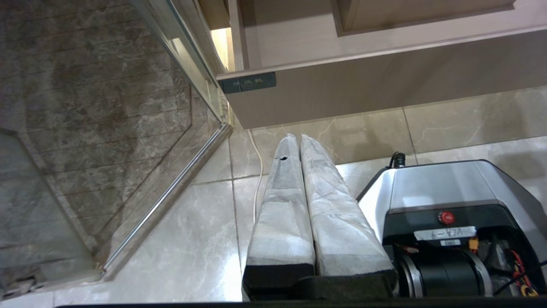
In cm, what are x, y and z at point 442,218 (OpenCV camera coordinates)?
(36.3, 11.8, 57.0)

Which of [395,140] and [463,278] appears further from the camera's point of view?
[395,140]

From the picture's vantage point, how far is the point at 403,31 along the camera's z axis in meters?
0.670

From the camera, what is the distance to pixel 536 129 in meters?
0.843

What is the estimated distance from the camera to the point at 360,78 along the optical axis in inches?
20.00

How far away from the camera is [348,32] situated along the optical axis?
678mm

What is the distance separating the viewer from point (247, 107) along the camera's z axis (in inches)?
22.44

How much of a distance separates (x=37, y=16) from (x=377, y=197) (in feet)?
4.393

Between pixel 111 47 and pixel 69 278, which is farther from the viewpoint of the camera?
pixel 111 47

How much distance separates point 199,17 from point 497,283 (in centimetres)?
90.8

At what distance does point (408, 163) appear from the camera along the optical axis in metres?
0.849

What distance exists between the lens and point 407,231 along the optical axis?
0.575 metres

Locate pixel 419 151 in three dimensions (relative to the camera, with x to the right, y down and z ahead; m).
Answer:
(0.468, -0.034, 0.851)

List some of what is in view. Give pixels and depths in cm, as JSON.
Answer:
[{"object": "floor", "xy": [192, 239], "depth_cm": 81.7}]

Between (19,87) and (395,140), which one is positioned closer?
(395,140)

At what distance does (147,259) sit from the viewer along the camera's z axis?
2.656 feet

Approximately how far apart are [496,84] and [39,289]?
1104mm

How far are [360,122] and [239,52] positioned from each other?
0.502m
